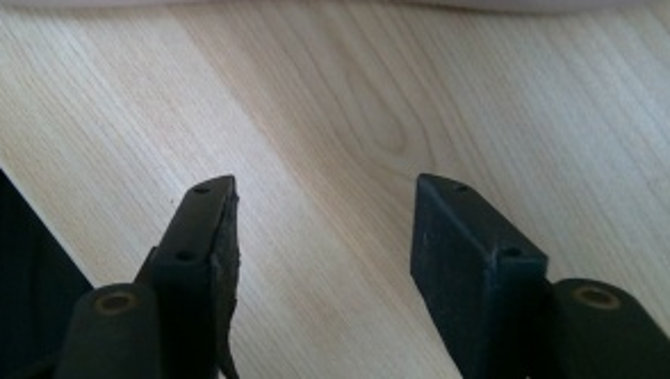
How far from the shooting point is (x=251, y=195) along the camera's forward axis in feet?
0.54

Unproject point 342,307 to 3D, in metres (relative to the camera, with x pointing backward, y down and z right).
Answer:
(-0.173, 0.040, 0.002)

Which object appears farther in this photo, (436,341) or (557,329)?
(436,341)

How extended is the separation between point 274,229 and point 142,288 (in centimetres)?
9.9

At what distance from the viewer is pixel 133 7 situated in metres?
0.15

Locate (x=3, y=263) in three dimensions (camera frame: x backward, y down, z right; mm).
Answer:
(-234, 37, -167)

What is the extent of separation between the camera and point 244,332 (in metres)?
0.17

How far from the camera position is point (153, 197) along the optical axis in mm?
165

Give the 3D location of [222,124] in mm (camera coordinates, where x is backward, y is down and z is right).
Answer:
(-161, -22, -38)

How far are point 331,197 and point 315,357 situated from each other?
5.8 centimetres

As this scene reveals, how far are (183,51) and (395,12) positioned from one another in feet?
0.23

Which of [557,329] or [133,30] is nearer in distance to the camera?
[557,329]

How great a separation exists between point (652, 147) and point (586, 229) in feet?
0.11

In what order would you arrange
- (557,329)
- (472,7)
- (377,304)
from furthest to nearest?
(377,304) > (472,7) > (557,329)

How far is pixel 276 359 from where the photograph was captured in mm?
176

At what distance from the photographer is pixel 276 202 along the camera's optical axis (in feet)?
0.55

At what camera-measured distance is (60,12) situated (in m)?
0.15

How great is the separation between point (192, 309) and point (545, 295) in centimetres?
5.1

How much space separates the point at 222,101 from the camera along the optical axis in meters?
0.16

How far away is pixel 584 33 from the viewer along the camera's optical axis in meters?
0.16

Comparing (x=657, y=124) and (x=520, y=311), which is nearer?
(x=520, y=311)

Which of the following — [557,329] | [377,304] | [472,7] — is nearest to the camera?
[557,329]

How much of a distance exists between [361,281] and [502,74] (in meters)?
0.08
